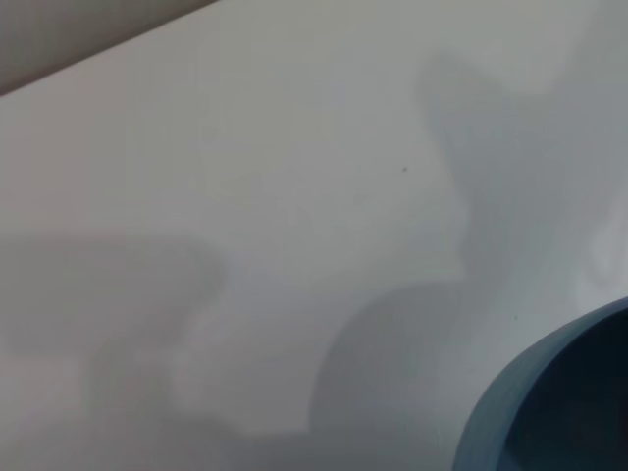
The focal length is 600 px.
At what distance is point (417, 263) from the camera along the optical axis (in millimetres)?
293

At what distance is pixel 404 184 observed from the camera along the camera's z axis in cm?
31.1

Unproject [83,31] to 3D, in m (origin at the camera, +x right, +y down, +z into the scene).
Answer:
(-0.125, -0.115, 0.337)

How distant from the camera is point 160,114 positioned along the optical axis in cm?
29.8

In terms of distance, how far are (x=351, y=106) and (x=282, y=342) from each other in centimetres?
13.9

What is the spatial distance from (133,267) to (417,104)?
0.179 metres

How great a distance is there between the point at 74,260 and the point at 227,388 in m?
0.085

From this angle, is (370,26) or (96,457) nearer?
(96,457)

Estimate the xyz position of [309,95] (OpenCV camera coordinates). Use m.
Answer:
(0.001, -0.077, 0.322)

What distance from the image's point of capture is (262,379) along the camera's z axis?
0.253 m

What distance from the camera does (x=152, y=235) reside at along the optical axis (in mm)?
269

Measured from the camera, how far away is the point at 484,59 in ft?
1.189

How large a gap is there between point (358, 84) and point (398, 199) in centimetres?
7.3

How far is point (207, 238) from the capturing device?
0.900 feet

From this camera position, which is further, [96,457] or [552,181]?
[552,181]

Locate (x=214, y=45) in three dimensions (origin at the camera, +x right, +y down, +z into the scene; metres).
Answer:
(-0.050, -0.104, 0.325)

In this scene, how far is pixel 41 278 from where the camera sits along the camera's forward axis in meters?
0.252

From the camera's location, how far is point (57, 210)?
0.265 m

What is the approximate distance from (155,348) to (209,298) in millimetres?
31

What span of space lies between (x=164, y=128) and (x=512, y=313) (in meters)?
0.193
